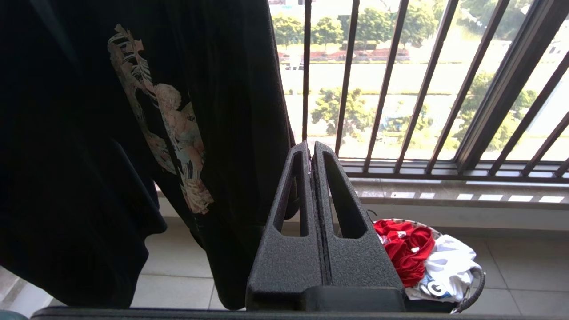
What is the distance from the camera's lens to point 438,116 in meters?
1.021

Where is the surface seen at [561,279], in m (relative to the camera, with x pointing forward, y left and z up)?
(1.158, -1.123, -0.473)

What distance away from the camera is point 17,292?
1048 millimetres

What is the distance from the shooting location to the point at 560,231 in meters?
1.236

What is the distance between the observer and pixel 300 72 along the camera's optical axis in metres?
0.923

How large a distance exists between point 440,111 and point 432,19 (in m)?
0.339

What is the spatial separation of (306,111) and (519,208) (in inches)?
37.51

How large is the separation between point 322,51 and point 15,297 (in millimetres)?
1368

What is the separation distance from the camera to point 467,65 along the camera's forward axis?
2.885 feet

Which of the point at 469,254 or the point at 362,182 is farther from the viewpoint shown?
the point at 362,182

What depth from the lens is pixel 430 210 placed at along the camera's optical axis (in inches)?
46.76

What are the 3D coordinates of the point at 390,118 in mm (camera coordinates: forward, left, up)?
(1033, -385, 161)

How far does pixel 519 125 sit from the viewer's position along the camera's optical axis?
100.1 cm

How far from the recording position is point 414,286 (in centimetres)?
82.4

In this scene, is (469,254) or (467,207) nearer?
(469,254)

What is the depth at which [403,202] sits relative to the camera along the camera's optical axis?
116.4 centimetres

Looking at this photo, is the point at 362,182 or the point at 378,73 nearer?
the point at 378,73

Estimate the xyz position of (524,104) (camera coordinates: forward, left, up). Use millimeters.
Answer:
(969, -818, 197)

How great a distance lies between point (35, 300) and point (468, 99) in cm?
170.1

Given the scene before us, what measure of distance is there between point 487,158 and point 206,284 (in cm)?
126.5

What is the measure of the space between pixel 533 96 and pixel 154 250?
1.591 metres
